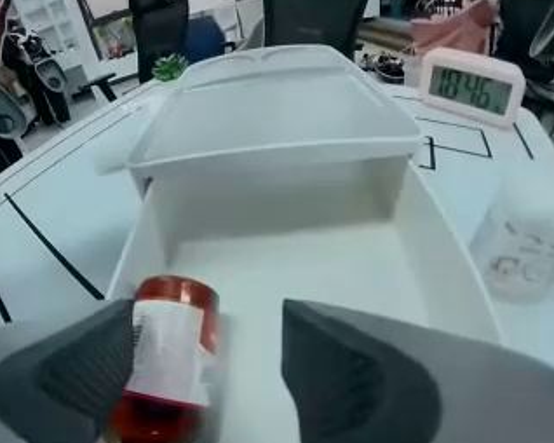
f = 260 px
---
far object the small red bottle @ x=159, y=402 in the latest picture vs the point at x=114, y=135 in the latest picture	the point at x=114, y=135 in the latest picture
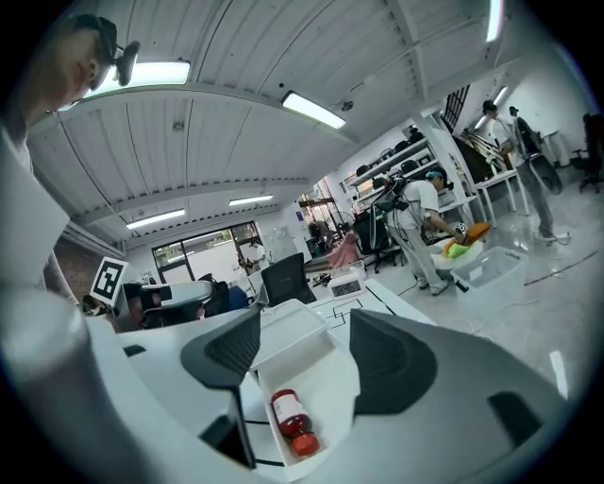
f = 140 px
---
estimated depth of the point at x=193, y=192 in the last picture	90.6 inches
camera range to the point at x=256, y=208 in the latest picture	183.7 inches
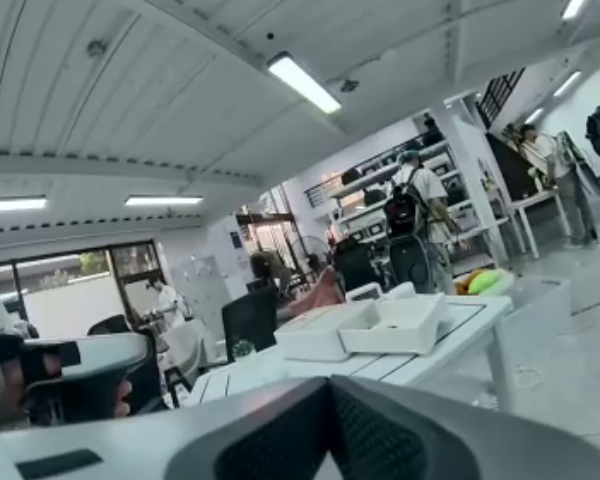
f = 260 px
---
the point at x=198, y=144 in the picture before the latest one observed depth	60.2 inches
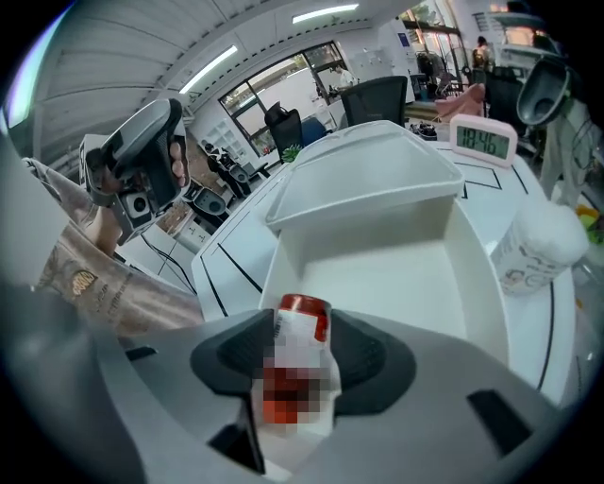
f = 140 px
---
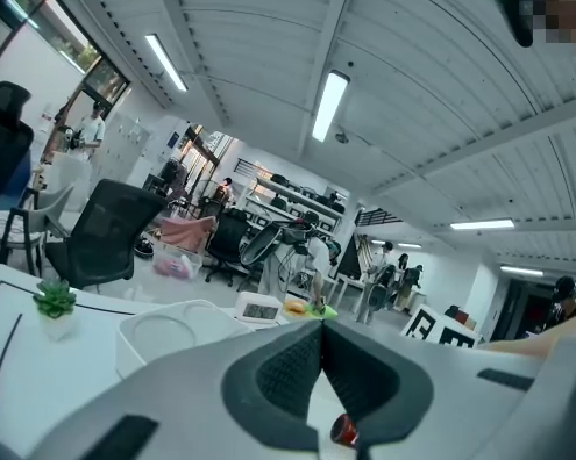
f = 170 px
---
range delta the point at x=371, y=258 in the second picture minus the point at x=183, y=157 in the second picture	51.4 inches
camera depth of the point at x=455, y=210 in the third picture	117.8 inches
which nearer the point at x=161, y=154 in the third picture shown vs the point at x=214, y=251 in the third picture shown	the point at x=161, y=154 in the third picture shown
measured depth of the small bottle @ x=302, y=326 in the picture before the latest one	3.7 inches
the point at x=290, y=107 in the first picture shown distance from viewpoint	8.3 inches
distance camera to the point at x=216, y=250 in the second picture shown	163.2 inches
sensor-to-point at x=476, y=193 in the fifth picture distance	70.3 inches
